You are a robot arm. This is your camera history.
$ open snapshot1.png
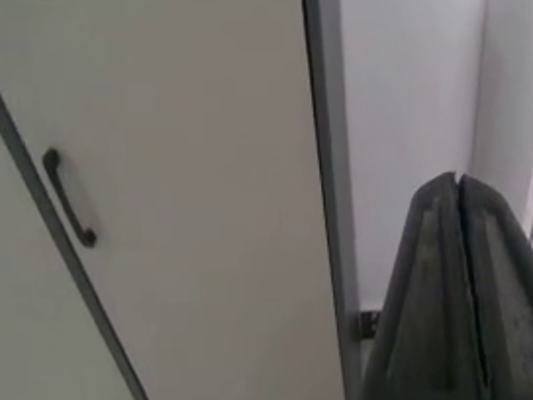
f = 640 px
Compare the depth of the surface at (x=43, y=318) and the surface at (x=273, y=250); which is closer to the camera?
the surface at (x=273, y=250)
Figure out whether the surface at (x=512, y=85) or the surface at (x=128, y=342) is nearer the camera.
the surface at (x=512, y=85)
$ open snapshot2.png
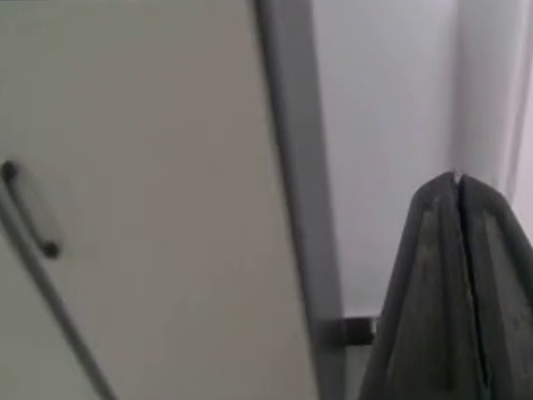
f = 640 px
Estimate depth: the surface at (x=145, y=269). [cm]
65.0 centimetres
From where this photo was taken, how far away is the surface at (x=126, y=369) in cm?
77.1 centimetres
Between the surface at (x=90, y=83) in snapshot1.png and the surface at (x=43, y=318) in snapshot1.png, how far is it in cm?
31.3 centimetres
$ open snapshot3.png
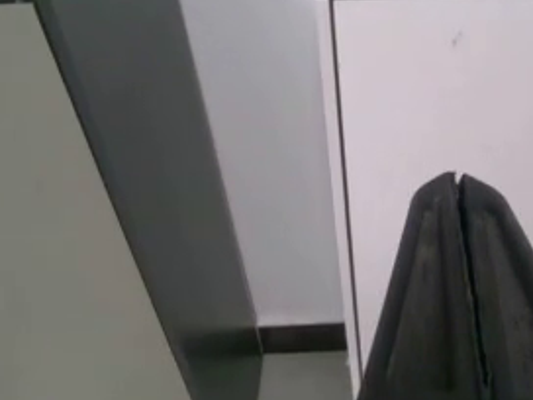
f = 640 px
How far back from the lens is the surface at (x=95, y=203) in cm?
58.0 centimetres
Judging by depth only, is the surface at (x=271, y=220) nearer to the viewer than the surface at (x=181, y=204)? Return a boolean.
false
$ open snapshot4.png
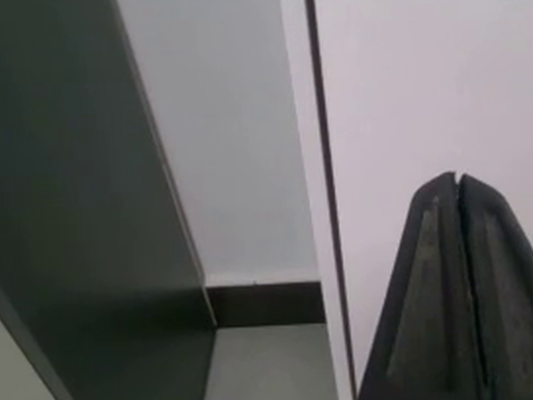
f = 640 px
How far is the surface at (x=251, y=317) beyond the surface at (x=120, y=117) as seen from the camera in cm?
24.7 centimetres
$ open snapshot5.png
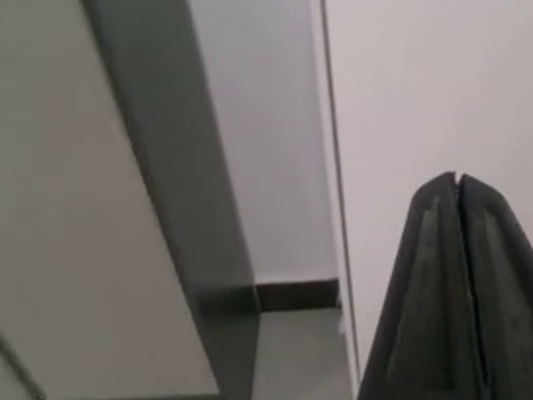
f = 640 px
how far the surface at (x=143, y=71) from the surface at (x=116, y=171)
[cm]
10.2 centimetres
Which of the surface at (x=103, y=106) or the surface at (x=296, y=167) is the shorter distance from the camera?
the surface at (x=103, y=106)
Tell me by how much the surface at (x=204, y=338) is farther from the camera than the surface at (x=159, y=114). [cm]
14.9 centimetres
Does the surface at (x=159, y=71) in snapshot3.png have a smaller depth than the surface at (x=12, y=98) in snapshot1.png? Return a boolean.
false
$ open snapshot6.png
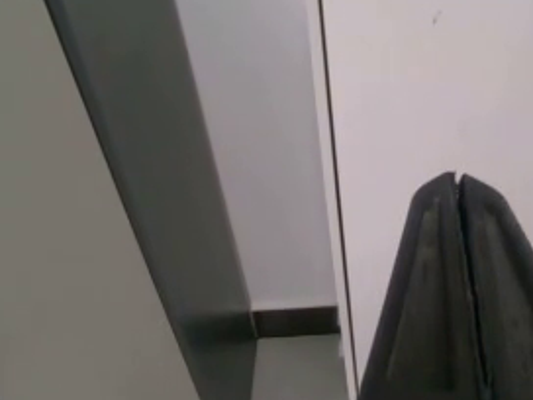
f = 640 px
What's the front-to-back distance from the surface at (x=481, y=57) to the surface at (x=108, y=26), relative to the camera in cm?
9.8 centimetres
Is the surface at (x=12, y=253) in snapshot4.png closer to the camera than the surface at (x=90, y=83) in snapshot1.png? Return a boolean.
true
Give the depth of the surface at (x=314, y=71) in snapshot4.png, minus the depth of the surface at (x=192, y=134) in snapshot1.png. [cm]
-27.0 centimetres
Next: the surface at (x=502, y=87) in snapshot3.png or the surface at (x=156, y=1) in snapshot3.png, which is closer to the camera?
the surface at (x=502, y=87) in snapshot3.png
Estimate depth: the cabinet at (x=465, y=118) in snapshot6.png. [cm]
54.0 centimetres
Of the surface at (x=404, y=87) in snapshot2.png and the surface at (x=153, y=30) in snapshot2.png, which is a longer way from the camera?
the surface at (x=404, y=87) in snapshot2.png
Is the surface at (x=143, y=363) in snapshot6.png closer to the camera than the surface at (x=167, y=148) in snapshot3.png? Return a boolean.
false
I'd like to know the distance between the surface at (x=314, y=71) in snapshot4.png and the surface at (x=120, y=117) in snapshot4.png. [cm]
32.4 centimetres
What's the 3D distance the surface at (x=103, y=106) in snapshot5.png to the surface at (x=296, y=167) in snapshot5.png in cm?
43.9 centimetres
